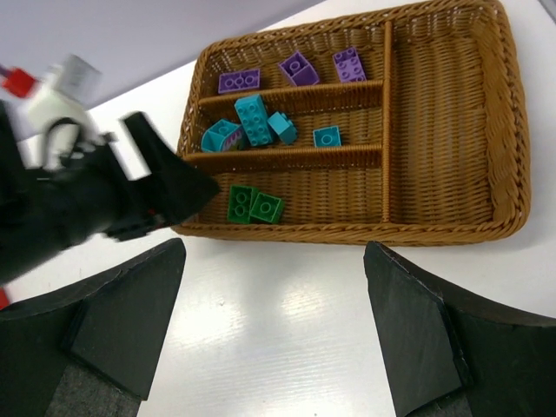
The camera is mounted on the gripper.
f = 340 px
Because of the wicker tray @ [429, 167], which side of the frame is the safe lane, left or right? Left.
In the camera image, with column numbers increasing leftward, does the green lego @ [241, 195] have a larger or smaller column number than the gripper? Larger.
